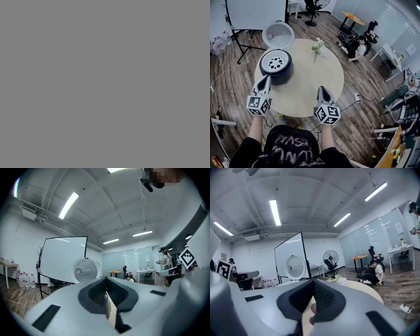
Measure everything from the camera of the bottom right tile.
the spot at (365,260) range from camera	8.9 feet
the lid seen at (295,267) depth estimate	1.8 feet
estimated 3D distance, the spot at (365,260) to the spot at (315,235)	11.7 feet
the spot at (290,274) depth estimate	1.8 feet
